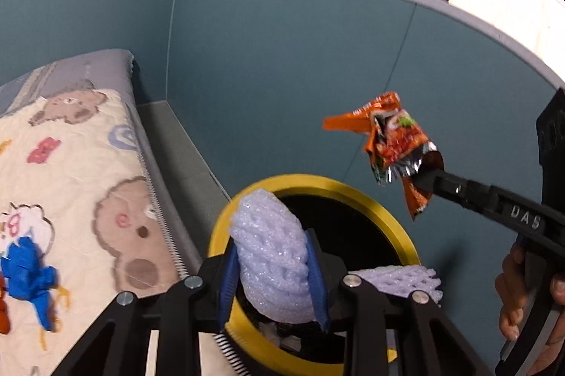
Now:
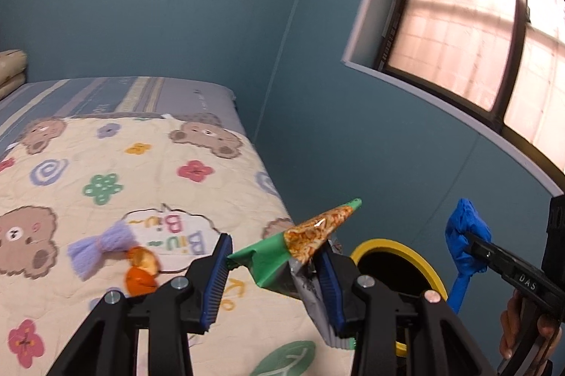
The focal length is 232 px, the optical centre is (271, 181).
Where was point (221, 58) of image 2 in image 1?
[112, 21]
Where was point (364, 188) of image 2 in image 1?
[273, 113]
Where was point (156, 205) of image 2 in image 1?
[5, 207]
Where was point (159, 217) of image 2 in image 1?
[4, 222]
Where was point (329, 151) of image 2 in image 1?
[229, 81]
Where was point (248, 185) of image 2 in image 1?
[96, 147]
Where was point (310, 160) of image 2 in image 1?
[214, 98]
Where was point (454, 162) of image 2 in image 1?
[385, 48]
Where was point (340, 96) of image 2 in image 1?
[231, 15]
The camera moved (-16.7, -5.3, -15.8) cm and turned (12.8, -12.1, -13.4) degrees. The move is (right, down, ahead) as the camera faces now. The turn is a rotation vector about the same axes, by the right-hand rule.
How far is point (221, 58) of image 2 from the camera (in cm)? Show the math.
In image 1: (112, 21)
Lens distortion: too large to triangulate
Depth by eye ≈ 144.7 cm
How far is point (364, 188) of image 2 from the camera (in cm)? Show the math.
In image 1: (273, 113)
Lens distortion: too large to triangulate
Depth by eye ≈ 77.4 cm
